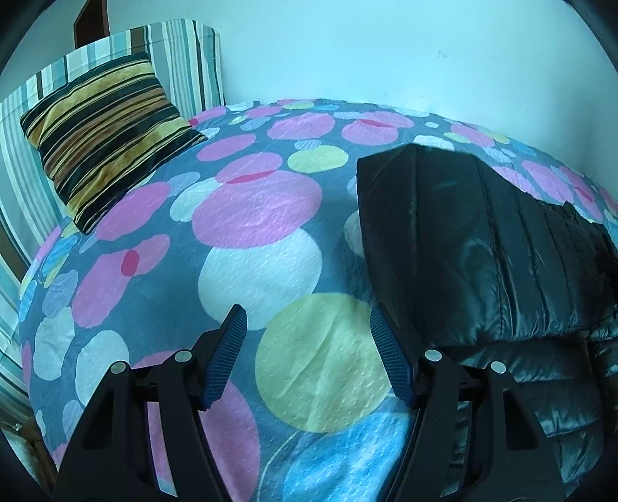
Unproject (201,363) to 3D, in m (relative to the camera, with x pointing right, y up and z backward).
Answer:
(-0.037, -0.039, -0.070)

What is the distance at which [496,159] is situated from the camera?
1.124 feet

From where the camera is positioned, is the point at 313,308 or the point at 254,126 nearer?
the point at 313,308

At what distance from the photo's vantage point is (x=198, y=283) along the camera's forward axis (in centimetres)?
20.4

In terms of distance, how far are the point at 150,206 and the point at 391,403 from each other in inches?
16.27

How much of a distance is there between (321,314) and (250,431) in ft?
0.331

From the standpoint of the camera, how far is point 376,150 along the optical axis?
37.4cm

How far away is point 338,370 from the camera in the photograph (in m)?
0.144

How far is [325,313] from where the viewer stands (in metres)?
0.176

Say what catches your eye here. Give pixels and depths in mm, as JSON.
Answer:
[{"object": "dotted bed", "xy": [263, 216], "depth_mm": 266}]

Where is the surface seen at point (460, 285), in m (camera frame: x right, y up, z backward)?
(0.080, -0.019, -0.108)

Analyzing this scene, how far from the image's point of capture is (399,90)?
53.1 centimetres

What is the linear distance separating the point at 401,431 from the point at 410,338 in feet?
0.271

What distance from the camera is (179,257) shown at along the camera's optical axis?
23.2 cm

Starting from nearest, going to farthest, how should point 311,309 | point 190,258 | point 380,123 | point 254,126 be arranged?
point 311,309, point 190,258, point 380,123, point 254,126

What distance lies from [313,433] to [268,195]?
0.859 ft

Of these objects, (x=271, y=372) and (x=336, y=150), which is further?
(x=336, y=150)

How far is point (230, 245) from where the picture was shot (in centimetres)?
23.8
